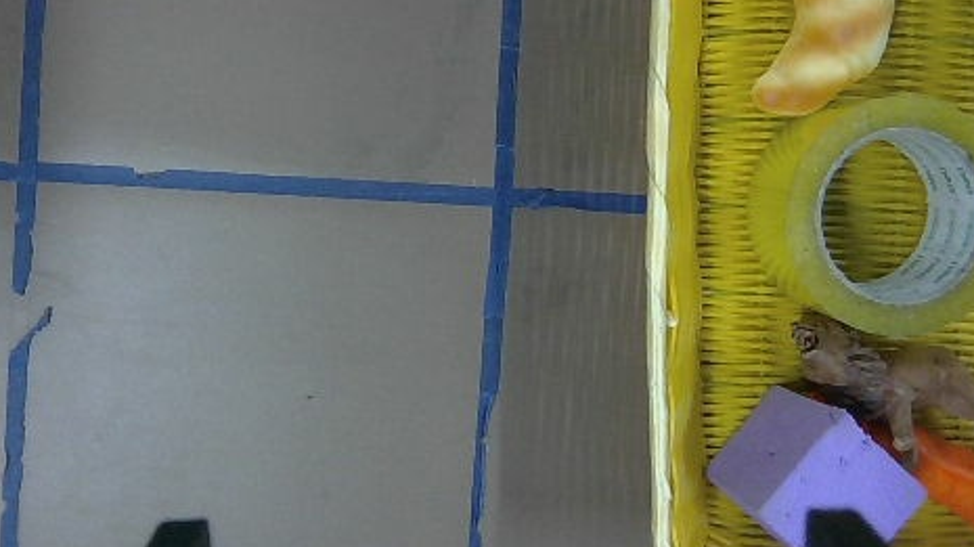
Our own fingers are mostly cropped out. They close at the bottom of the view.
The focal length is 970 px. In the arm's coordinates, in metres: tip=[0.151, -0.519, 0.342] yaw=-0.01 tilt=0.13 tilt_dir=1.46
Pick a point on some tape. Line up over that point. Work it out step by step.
Tape: at (939, 283)
Going straight down, the gripper lands at: (451, 318)
Gap right in the picture ≈ 0.226 m
Gap up in the picture ≈ 0.015 m
Picture right, in the arm's axes = (cos(yaw), sin(yaw)) = (cos(-0.01), sin(-0.01)) = (1.000, -0.010)
Picture up, in the arm's axes = (-sin(yaw), cos(yaw)) = (0.010, 1.000)
Move = gap right * picture right + gap up * picture up = 0.226 * (1.000, -0.010) + 0.015 * (0.010, 1.000) = (0.226, 0.013) m
Goal = tip + move = (0.151, -0.519) + (0.226, 0.013) = (0.377, -0.506) m
Length of the move = sqrt(0.226^2 + 0.013^2) = 0.226 m
Lined up before the move (within 0.02 m)? 0.226 >= 0.02, so no
